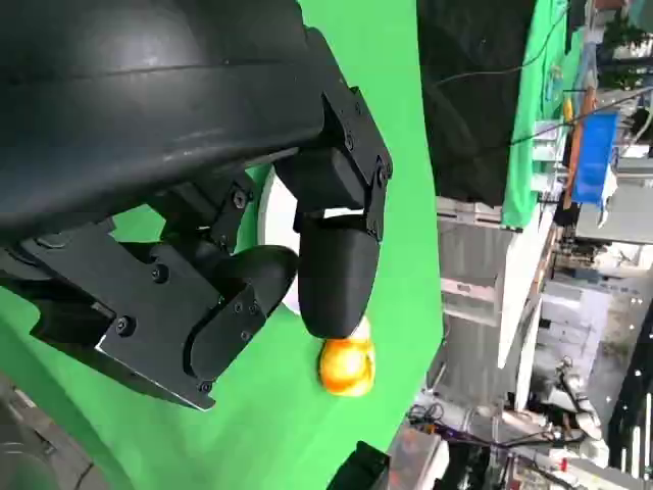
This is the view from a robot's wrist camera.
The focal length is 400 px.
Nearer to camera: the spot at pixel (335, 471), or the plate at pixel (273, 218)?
Pretty sure it's the plate at pixel (273, 218).
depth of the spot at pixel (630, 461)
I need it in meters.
I'd estimate 4.56 meters.
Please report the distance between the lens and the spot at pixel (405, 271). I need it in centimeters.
Its depth is about 65 centimeters.
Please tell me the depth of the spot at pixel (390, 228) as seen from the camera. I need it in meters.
That's 0.58 meters.
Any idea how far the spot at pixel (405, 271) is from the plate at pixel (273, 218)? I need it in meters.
~0.36 meters
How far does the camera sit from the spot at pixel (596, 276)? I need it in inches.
Looks like 234 inches.
